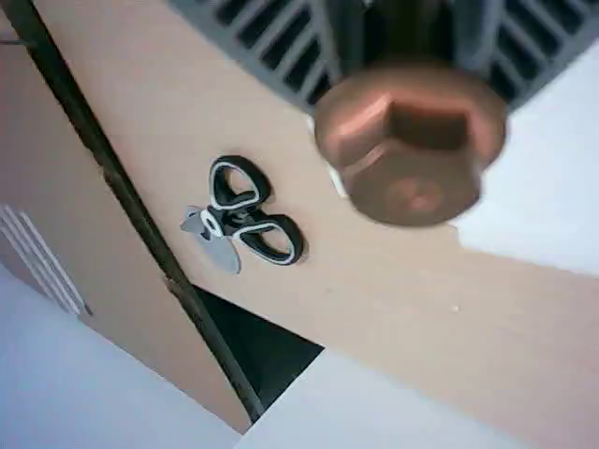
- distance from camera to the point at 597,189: 93 mm
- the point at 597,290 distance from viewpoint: 106 mm
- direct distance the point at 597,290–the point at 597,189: 29 mm
